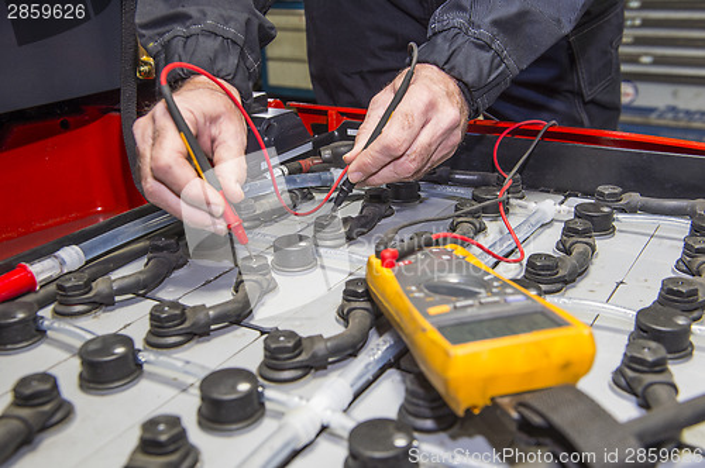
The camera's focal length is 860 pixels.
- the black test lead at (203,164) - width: 1.2 centimetres.
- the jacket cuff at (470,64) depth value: 77.2 centimetres.
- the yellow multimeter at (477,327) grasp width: 8.0 centimetres.
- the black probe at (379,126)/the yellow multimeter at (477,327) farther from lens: The black probe.
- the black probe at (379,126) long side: 16.5 centimetres.
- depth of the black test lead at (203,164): 65.7 centimetres.
